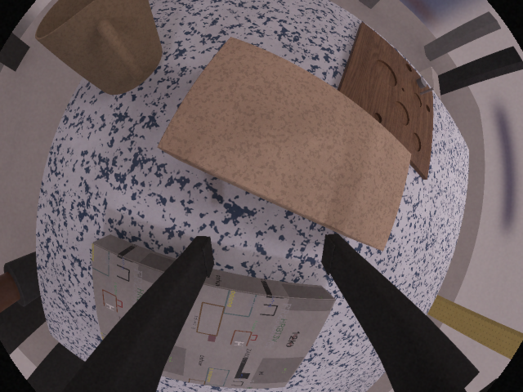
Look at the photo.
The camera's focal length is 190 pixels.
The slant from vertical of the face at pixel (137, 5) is 1 degree.
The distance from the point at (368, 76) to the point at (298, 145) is 192 mm.
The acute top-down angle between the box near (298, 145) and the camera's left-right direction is 25 degrees.
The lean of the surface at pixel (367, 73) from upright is 90 degrees.
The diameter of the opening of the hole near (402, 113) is 39 mm.
